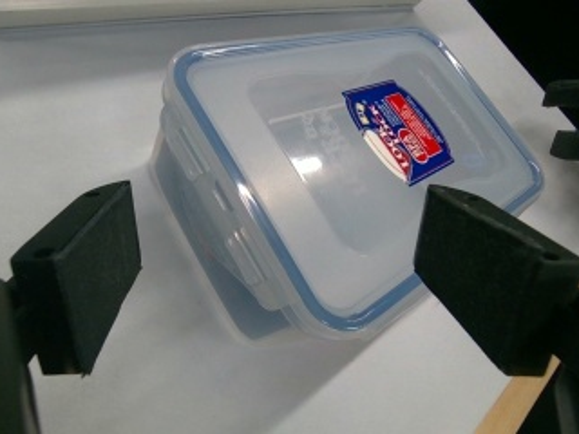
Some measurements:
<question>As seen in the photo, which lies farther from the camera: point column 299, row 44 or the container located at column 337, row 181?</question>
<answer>point column 299, row 44</answer>
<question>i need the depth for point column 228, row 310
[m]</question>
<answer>0.180 meters</answer>
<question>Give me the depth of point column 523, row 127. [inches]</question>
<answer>17.1 inches</answer>
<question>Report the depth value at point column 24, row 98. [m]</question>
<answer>0.173 meters</answer>
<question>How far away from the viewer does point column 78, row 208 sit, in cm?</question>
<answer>8.2 centimeters</answer>
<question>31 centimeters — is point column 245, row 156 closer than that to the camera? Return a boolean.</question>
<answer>true</answer>
